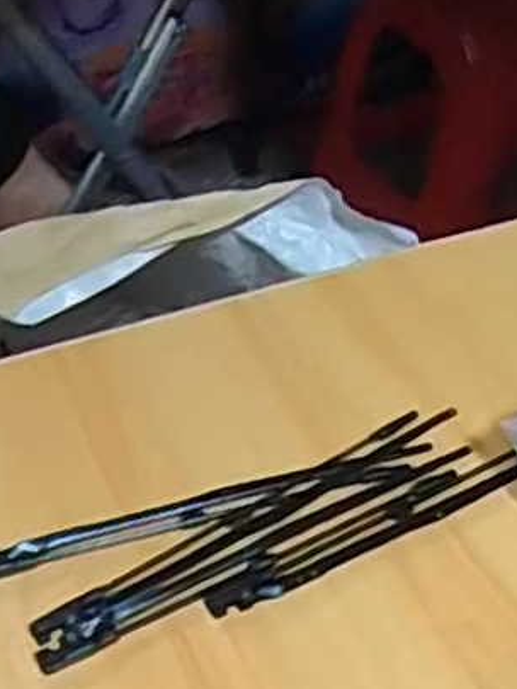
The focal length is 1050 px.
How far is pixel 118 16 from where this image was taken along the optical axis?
157.3 cm

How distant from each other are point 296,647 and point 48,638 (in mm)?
86

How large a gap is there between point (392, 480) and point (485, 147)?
111.0 centimetres

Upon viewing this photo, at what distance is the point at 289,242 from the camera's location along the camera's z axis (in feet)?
2.45

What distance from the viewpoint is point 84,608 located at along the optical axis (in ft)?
1.22

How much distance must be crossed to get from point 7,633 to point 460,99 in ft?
3.86

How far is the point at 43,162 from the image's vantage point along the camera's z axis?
1.10 metres

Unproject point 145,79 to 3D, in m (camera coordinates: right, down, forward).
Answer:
(-0.116, -0.274, 1.074)

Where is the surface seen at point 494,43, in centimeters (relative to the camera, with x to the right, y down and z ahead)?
(30.9, -39.6, 135.5)

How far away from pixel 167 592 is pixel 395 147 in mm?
1411

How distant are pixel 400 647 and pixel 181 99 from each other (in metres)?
1.39

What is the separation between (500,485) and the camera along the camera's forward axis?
43.0 centimetres

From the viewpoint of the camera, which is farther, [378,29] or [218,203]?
[378,29]

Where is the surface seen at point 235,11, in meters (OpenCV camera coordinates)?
(-0.040, -0.580, 1.804)

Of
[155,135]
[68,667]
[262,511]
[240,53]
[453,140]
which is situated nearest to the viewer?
[68,667]

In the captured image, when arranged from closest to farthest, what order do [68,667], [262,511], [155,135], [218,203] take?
[68,667] → [262,511] → [218,203] → [155,135]

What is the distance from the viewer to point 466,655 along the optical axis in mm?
374

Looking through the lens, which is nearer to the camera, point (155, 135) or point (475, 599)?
point (475, 599)

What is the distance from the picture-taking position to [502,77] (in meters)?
1.39

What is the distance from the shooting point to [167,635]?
37.1cm

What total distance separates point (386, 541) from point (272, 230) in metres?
0.37

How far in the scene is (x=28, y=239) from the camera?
744mm
